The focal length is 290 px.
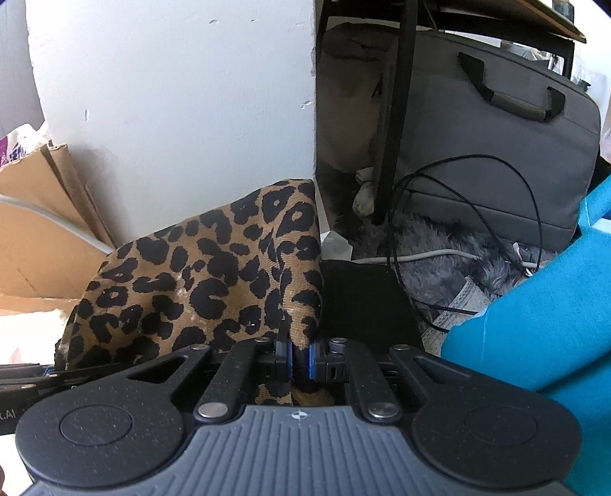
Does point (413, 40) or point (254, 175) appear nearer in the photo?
point (254, 175)

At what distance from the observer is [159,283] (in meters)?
0.154

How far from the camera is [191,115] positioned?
184 millimetres

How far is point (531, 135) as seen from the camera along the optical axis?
0.304 meters

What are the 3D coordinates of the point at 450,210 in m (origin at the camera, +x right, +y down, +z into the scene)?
(0.222, -0.059, 0.403)

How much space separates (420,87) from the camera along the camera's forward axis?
340 millimetres

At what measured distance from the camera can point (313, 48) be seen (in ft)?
0.535

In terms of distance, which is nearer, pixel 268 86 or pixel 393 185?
pixel 268 86

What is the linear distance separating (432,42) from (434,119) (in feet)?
0.399

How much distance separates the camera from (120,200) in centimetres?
21.8

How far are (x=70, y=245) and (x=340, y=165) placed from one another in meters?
0.424

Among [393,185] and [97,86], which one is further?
[393,185]

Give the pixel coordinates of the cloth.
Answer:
(210,274)

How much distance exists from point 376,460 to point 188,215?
23.7 cm

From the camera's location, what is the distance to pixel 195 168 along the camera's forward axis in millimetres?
212

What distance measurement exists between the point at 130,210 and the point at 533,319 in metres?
0.305

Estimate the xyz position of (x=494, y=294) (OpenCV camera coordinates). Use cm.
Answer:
(24.2, 5.7, 31.1)

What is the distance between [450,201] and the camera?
39.8 centimetres
